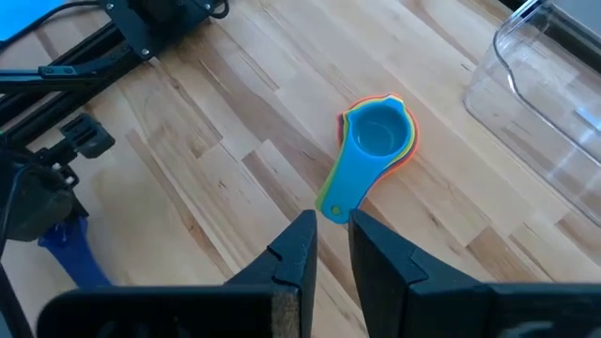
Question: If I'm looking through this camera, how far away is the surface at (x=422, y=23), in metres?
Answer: Close to 0.417 metres.

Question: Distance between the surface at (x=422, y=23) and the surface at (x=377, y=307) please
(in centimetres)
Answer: Straight line: 43.9 centimetres.

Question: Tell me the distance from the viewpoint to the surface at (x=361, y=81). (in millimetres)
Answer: That's 403 millimetres.

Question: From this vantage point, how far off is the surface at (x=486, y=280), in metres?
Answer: Roughly 0.326 metres from the viewpoint.

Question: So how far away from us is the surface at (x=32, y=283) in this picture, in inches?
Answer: The surface at (x=32, y=283) sits about 14.8 inches away.

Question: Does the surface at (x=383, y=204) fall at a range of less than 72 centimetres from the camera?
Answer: Yes.

